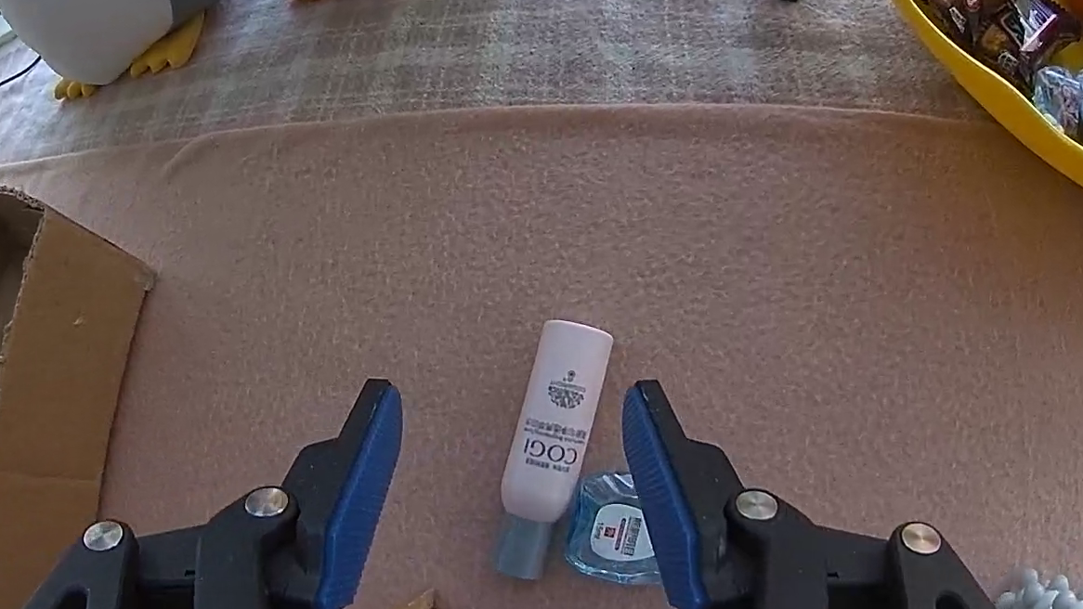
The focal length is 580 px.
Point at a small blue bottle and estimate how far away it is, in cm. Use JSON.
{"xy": [615, 539], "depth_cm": 12.9}
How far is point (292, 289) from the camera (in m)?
0.199
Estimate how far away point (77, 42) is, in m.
0.254
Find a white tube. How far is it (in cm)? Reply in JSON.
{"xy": [556, 428], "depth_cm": 14.2}
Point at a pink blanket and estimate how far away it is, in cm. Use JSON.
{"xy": [694, 252], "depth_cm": 17.1}
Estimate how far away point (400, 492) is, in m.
0.163
